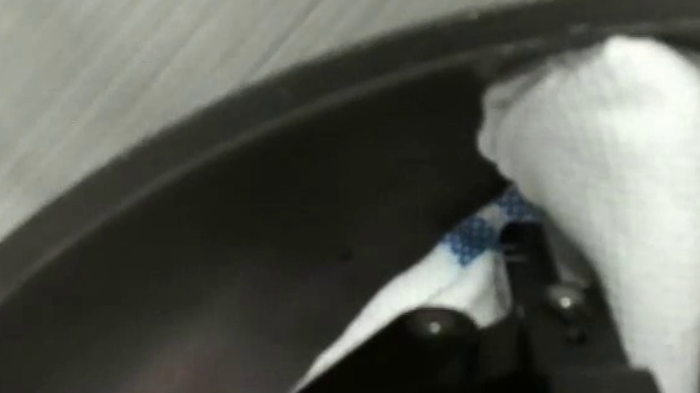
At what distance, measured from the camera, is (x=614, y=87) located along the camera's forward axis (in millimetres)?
130

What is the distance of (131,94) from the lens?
0.560ft

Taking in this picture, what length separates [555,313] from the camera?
0.125m

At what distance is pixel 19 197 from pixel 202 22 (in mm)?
50

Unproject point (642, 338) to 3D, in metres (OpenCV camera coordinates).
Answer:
(0.043, 0.021, 0.132)

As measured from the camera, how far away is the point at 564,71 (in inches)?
5.32

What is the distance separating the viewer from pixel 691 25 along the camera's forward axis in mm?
129

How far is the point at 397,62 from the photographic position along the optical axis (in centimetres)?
13.9

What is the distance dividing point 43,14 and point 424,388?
0.101 meters

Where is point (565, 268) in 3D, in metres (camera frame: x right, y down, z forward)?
(0.035, 0.012, 0.144)

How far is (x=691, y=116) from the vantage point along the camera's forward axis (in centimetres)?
13.1

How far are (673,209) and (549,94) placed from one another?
2.5cm

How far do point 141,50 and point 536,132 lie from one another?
0.073 metres

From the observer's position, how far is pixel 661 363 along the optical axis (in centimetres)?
12.6

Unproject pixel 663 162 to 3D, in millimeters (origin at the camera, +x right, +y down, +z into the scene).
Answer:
(46, -5, 130)

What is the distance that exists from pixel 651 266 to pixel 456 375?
0.038 metres

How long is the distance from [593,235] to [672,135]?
1.9 centimetres

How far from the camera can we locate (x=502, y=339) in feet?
0.410
